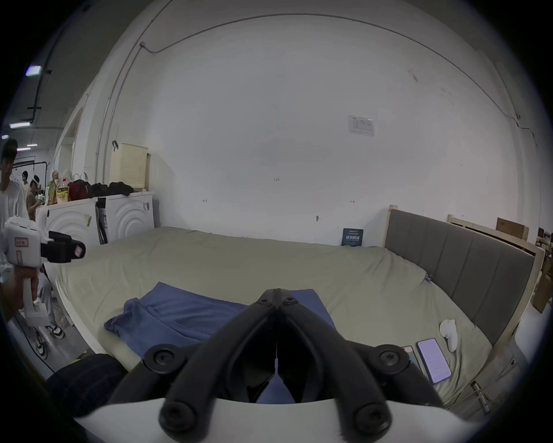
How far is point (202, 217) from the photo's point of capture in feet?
4.67

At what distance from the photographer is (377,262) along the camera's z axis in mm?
816

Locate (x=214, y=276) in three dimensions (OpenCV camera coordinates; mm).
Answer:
(-271, 237, 656)

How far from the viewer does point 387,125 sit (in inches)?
40.90

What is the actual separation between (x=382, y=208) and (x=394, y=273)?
0.70 m

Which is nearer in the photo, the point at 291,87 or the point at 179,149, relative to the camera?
the point at 291,87

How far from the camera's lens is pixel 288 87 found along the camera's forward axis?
3.646ft

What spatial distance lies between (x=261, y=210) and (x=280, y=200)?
7.15 inches

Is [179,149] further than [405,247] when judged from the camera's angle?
Yes

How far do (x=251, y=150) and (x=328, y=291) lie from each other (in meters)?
1.17

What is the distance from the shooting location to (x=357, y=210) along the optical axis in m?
1.22

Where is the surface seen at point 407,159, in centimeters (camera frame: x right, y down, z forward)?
(113.5, -54.0, 105.9)

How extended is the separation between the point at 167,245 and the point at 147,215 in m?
0.70

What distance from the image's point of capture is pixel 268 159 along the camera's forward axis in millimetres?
1251

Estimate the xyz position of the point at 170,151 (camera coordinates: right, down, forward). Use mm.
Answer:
(-1102, -730, 1365)

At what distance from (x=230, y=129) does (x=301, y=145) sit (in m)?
0.63

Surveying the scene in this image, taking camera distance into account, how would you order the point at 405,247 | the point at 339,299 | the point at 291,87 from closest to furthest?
the point at 339,299 < the point at 405,247 < the point at 291,87

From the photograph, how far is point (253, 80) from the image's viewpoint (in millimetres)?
1134

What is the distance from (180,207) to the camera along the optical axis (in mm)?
1449

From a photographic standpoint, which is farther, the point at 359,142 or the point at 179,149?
the point at 179,149

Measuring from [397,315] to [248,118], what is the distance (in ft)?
5.23

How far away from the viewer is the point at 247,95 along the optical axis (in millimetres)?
1169

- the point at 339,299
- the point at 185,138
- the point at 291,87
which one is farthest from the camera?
the point at 185,138
